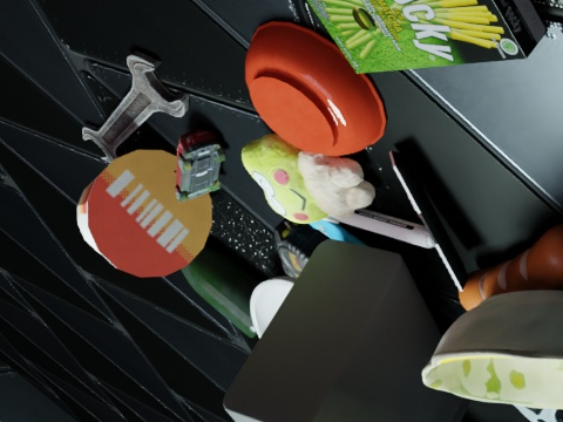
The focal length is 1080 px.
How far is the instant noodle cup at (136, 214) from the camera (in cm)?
110.2
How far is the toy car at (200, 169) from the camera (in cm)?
100.2
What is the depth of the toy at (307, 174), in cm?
88.4
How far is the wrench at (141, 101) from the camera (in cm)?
105.1
